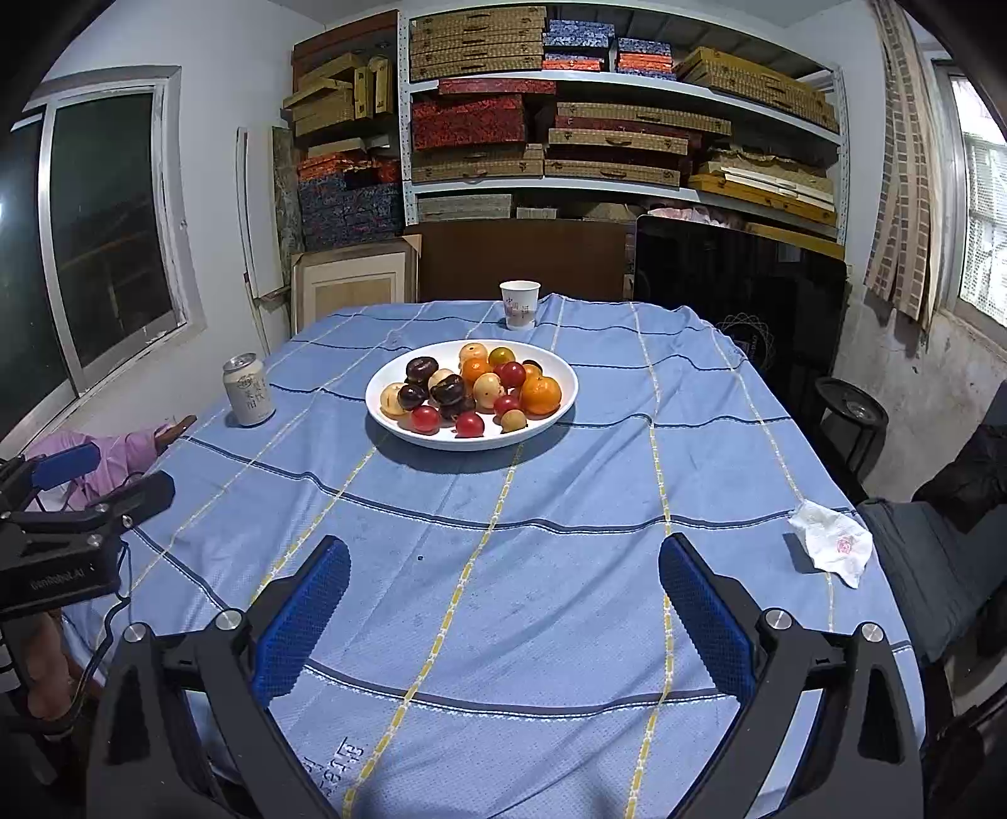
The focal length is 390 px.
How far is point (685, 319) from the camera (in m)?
0.737
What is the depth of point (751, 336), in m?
1.302
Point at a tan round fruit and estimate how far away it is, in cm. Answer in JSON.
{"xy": [488, 388], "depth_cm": 44.0}
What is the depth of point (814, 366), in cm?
129.6
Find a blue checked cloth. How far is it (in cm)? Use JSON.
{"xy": [529, 712], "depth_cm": 18.6}
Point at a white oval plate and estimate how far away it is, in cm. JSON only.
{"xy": [568, 388], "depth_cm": 46.1}
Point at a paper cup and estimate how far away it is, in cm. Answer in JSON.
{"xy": [519, 297], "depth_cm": 66.2}
